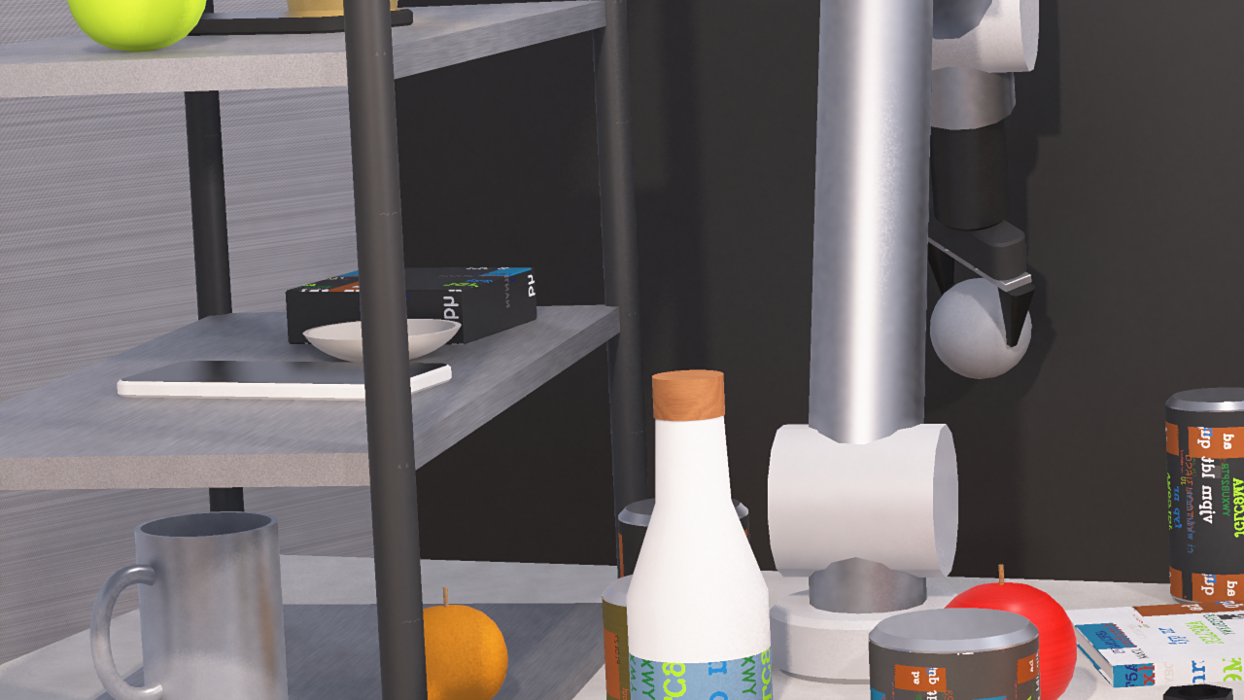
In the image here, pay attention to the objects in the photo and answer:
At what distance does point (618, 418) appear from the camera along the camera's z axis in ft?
6.849

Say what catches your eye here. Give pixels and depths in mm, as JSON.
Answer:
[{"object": "bottle", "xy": [696, 562], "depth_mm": 1486}, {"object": "mug", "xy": [200, 610], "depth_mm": 1799}]

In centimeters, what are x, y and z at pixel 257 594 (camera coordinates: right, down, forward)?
(-18.4, 12.3, 181.0)

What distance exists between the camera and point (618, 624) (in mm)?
1659

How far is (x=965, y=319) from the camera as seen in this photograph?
2.341 m

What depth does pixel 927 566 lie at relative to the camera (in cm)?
194.4

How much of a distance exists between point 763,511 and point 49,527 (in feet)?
6.349

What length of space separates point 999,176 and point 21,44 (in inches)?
28.76

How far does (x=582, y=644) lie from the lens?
6.575 feet

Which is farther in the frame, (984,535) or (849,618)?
(984,535)

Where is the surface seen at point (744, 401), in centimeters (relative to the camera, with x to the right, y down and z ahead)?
(8.6, 3.6, 251.3)

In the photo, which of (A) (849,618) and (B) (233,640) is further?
(A) (849,618)

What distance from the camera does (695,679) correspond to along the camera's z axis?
1.485 m

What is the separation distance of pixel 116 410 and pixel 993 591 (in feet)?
1.491

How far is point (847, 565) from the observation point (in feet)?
6.403

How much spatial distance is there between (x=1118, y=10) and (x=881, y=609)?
23.16 inches

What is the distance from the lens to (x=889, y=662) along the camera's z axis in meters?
1.541
